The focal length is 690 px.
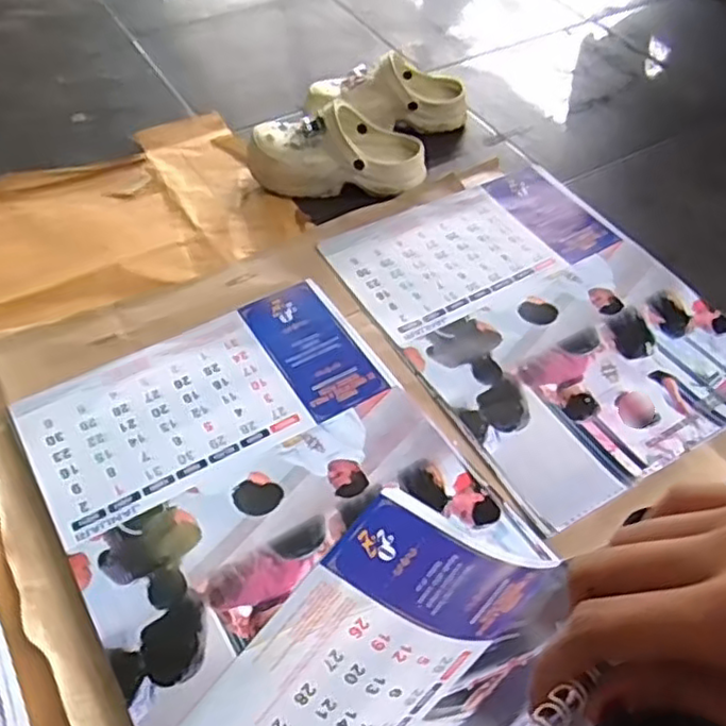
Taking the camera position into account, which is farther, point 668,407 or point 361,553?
point 668,407

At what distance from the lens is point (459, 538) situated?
666mm

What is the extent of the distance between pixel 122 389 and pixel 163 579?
0.841 feet

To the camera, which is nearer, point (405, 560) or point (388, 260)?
point (405, 560)

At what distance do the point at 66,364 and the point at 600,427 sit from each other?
2.069 ft

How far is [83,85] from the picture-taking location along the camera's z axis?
1328 mm

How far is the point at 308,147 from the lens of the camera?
3.390 feet

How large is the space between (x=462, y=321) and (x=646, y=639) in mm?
719

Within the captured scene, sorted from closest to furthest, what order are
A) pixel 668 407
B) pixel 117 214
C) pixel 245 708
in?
pixel 245 708
pixel 668 407
pixel 117 214

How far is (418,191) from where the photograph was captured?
1060 millimetres

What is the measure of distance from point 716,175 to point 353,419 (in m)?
0.711

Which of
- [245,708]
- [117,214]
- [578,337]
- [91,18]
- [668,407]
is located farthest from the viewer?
[91,18]

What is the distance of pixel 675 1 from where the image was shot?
4.953 ft

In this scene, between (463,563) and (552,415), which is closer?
(463,563)

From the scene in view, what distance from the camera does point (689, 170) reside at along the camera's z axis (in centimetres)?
104.6

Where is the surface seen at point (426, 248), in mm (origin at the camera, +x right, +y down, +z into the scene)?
(93, -157, 983)

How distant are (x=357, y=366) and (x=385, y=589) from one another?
0.288 m

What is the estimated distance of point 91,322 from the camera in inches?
36.67

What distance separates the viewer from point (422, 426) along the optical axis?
76.5 centimetres

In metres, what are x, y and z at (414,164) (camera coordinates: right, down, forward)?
(0.081, -0.287, 1.050)

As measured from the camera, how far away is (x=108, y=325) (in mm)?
923

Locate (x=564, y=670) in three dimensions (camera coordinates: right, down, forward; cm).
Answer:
(6.1, 9.3, 19.5)

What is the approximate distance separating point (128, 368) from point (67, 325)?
114 mm
